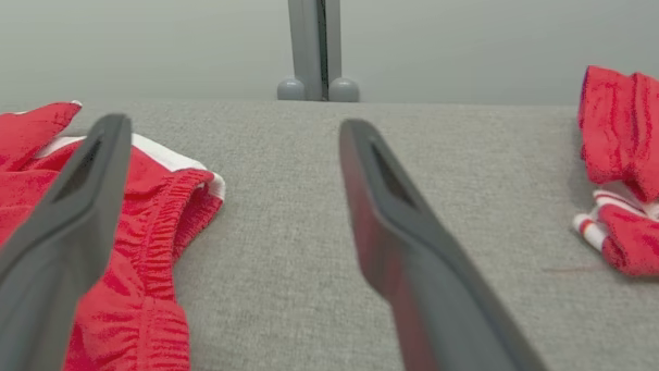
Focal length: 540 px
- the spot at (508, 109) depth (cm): 41
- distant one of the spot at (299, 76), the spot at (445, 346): spot at (299, 76)
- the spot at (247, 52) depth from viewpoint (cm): 70
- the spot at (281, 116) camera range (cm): 40
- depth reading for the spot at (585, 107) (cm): 35
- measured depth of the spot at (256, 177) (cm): 33
